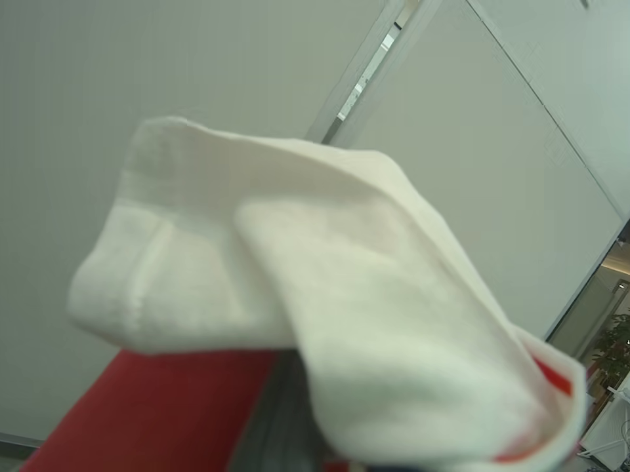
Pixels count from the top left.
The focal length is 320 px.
Relative to the camera, the point at [554, 136] sits at a depth of 77 cm.
Between the point at [453, 18] and the point at [77, 383], the distance is 101 cm.
From the viewpoint of this photo, the point at [15, 335] is 56 cm away.
Between the point at [77, 383] and the point at [608, 77], the one closer to the camera is the point at [77, 383].
The camera is separated from the point at [453, 18] by 60 cm.
